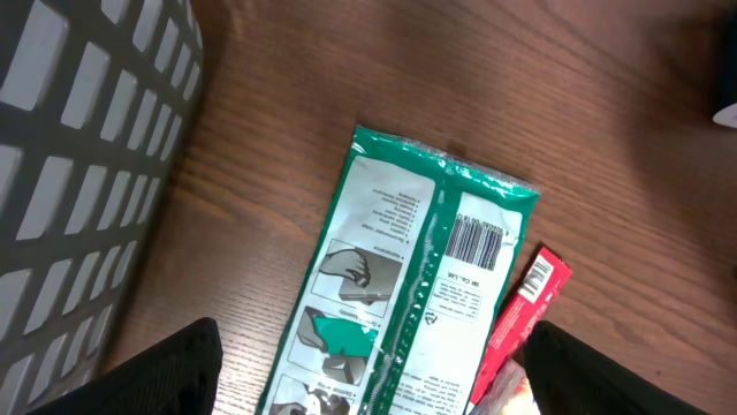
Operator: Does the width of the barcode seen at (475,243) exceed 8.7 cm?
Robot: no
